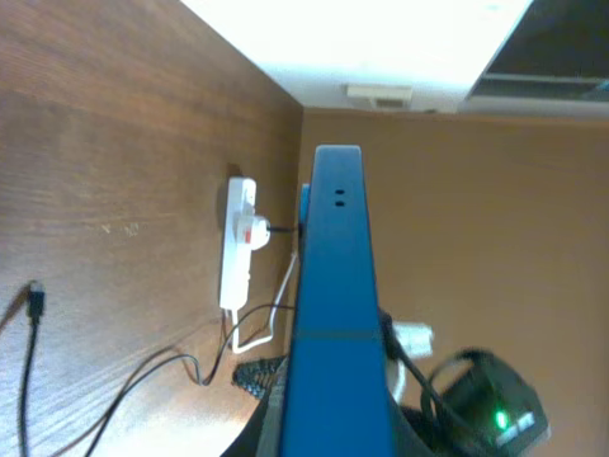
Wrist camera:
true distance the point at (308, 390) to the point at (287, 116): 34.1 inches.
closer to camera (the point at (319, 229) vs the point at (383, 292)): The point at (319, 229).
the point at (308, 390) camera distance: 2.8 inches.
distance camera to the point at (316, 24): 19.8 inches.
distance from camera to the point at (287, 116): 35.2 inches.
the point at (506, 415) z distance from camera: 12.0 inches.
